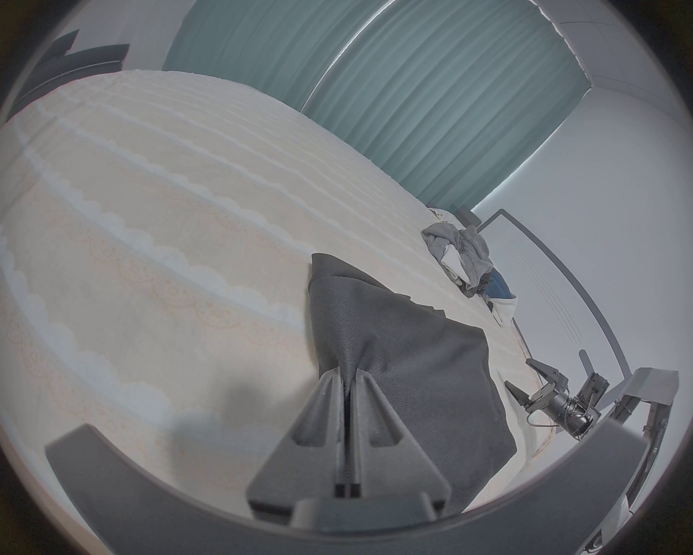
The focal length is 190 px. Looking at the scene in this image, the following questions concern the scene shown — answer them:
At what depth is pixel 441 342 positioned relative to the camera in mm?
181

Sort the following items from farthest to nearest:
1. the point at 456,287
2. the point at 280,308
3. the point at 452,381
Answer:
the point at 456,287
the point at 452,381
the point at 280,308

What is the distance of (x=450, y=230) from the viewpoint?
51.0cm

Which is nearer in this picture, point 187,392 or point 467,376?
point 187,392

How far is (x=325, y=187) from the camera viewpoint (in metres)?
0.297

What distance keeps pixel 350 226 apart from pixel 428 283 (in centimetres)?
17.4

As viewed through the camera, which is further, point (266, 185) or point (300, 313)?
point (266, 185)

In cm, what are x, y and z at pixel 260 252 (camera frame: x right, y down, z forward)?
(-6.7, -1.9, 13.9)

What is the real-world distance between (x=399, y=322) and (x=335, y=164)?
450mm

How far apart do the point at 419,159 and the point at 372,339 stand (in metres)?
1.681

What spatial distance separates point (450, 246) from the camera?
477 mm

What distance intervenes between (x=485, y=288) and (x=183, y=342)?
80.4cm

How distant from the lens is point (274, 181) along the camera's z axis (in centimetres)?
21.5

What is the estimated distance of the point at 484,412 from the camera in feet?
0.512

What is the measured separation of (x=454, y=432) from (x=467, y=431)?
25 millimetres

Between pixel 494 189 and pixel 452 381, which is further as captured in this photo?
pixel 494 189

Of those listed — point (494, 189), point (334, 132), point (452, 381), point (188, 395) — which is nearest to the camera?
point (188, 395)

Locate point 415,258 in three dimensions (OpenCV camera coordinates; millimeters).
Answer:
(139, -38, 359)

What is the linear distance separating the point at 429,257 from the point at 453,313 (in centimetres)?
16.5

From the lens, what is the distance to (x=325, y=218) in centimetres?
23.3

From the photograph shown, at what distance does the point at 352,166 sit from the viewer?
1.857 feet

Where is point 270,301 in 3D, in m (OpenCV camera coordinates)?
(-0.051, 0.016, 0.121)

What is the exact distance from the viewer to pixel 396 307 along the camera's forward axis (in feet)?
0.515
